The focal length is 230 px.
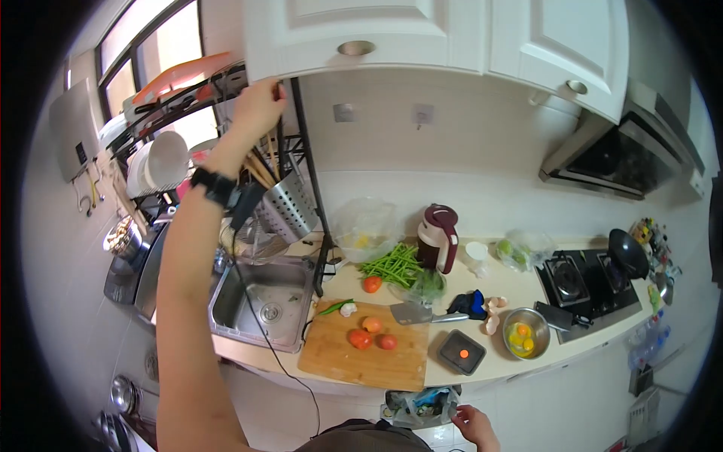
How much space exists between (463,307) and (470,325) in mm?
69

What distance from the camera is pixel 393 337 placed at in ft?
2.098

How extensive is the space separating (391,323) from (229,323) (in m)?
0.758

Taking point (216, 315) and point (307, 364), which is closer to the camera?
point (307, 364)

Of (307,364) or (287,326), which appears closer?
(307,364)

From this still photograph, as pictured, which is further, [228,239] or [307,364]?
[228,239]

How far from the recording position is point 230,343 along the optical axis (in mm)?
656

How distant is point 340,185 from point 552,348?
1032 mm

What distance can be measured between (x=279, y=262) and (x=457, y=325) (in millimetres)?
757

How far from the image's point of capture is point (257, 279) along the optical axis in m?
0.983

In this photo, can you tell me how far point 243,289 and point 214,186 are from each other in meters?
0.924

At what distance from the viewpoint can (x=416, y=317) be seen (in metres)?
0.716

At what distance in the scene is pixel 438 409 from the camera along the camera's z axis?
63.4cm

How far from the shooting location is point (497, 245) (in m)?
0.869

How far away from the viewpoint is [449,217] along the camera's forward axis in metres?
0.740

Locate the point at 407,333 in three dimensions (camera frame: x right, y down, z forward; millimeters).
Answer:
(100, 320, 667)

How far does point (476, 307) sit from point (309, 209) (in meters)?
0.630

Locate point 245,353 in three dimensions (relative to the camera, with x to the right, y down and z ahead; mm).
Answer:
(-472, 444, 658)

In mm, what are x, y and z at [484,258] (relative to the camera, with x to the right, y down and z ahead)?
(447, 114, 871)

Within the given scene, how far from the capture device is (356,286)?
2.696 feet

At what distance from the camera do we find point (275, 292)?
1.002 meters
